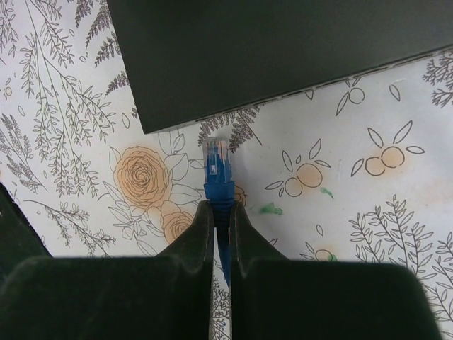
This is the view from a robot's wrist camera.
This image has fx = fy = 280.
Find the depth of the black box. I'd say 0.120 m.
